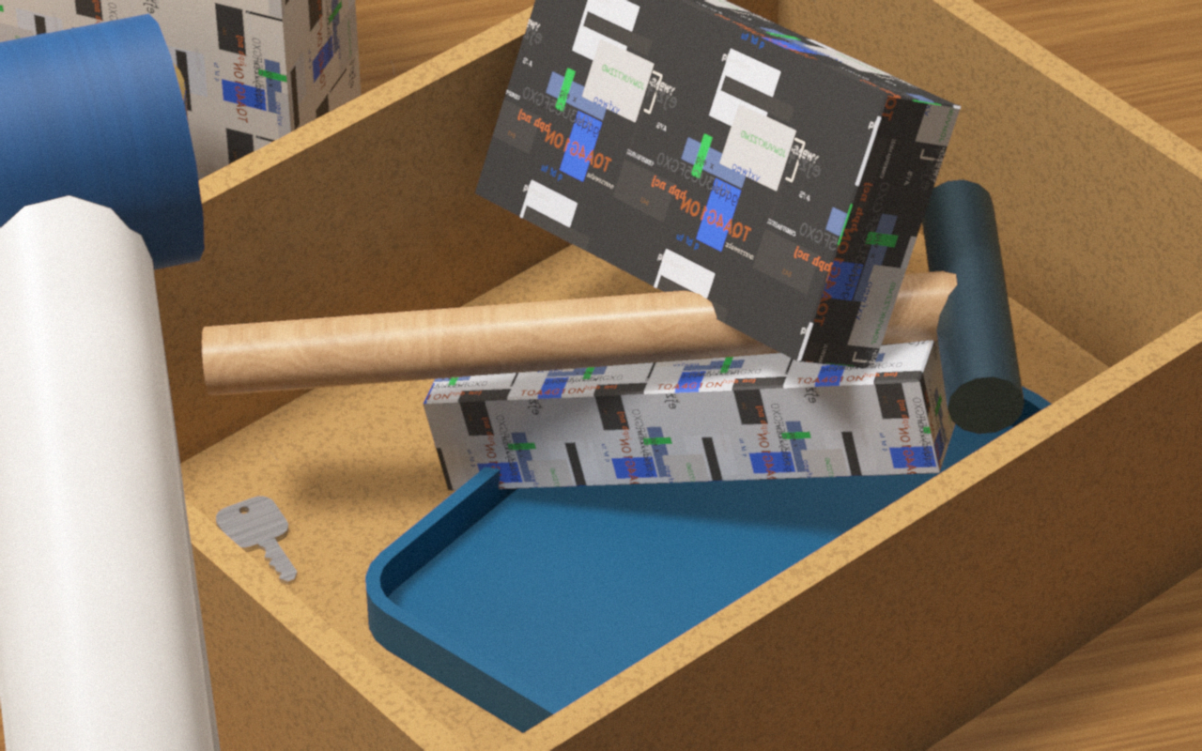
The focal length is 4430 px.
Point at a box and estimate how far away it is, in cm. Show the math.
Position in the image: (723, 164)
Endpoints: (657, 288), (776, 23)
Size in the image = √((776 − 657)² + (288 − 23)²) = 290 px
Real size ≈ 10.5 cm
Distance = focal length × real size ÷ size in the image = 4430 × 10.5 ÷ 290 = 160.4 cm
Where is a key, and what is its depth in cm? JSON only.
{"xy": [259, 532], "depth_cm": 163.8}
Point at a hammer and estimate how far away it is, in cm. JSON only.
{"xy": [648, 330], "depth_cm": 157.9}
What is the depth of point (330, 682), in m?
1.434
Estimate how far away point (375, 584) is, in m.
1.593
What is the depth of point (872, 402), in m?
1.576
